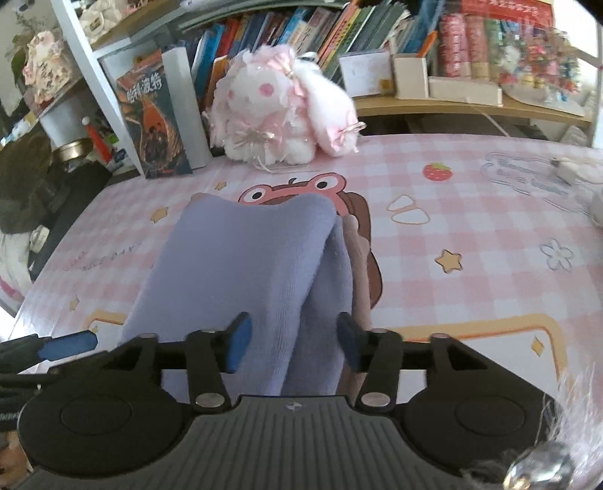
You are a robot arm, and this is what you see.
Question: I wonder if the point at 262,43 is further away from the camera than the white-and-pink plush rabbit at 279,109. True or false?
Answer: true

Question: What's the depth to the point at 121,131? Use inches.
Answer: about 19.0 in

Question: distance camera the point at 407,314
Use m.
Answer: about 0.204 m

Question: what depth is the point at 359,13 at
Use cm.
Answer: about 32.5 cm

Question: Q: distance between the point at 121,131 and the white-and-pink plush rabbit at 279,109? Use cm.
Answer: about 38.8 cm

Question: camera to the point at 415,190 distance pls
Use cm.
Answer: about 29.3 cm

